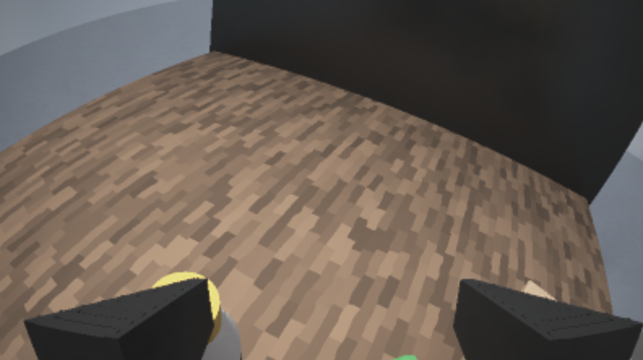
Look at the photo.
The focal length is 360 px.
From the tips of the fingers, how far forward along the approach axis is the spot at pixel <23, 247>? (in cm) Leave out the unit. -> 12.9
The spot at pixel <403, 143> — how much sideways and how much up or down to line up? (in cm) -> right: 9.5; up: 3.2
How far are the gripper fingertips from the spot at pixel <13, 292>? (in cm) Leave out the unit. -> 27.9
Tell me the along-axis distance from the gripper's tips to the spot at pixel <403, 143>. (in cm) Leave out the unit. -> 39.6
